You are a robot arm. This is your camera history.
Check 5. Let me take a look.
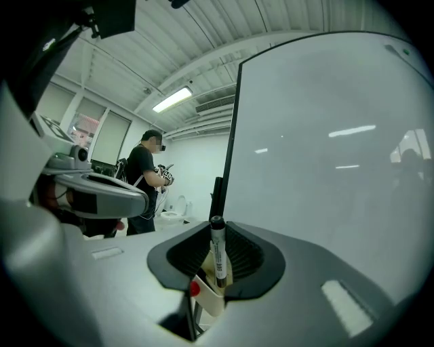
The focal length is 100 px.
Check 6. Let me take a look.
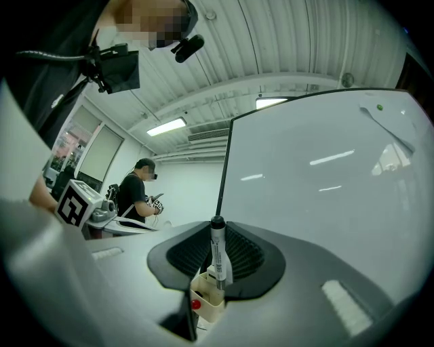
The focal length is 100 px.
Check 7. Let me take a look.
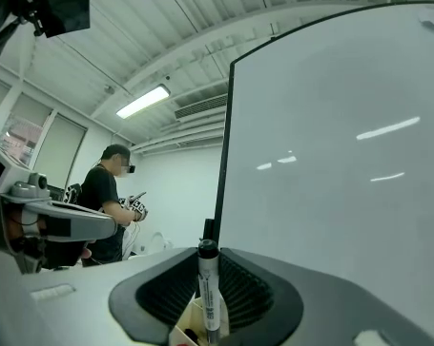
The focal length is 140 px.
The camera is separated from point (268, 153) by 283 millimetres.
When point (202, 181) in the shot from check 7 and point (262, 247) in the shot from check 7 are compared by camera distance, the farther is point (202, 181) in the shot from check 7.
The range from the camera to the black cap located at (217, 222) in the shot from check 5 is 97 millimetres.
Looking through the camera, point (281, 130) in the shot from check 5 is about 199 millimetres away.
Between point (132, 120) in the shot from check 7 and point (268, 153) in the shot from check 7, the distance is 3258 millimetres.
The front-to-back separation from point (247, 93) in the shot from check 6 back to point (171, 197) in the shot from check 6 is 1560 millimetres.
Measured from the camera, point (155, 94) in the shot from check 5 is 1655 millimetres away.
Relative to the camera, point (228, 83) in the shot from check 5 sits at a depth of 1445 millimetres.
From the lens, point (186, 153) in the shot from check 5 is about 3146 millimetres away.
